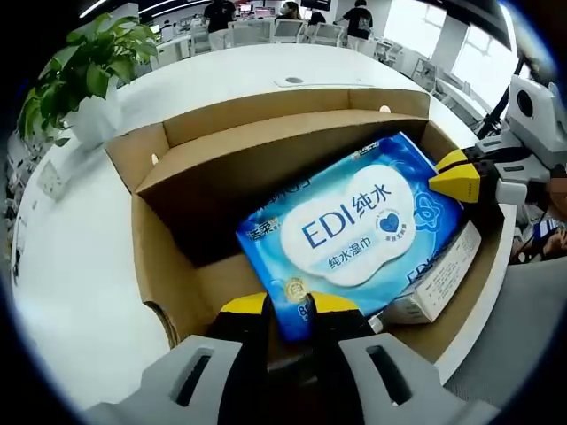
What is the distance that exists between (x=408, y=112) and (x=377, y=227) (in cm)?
17.9

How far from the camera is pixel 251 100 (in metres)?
0.212

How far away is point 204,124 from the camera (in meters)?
0.202

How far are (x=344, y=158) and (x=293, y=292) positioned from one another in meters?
0.108

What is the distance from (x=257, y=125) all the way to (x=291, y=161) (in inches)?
3.90

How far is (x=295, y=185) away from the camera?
0.140 m

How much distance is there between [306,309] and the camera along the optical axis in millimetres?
113

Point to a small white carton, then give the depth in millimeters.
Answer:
(438, 279), 92 millimeters

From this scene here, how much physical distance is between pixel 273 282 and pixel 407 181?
133 mm

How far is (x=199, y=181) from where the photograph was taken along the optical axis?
0.331 ft

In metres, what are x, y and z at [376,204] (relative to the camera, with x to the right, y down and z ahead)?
(0.063, -0.005, 0.128)

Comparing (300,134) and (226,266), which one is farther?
(226,266)

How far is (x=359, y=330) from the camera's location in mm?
65

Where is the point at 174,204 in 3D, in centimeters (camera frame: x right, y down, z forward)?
(-7.2, -0.5, 10.2)

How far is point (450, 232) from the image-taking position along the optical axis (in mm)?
113

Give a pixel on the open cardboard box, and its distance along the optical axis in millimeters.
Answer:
(168, 266), 92 millimeters

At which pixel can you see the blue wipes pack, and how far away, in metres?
[350,226], 0.126 metres

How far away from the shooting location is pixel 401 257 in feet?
0.378

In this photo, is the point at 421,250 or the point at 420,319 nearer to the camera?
the point at 420,319

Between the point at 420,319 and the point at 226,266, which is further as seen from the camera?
the point at 226,266
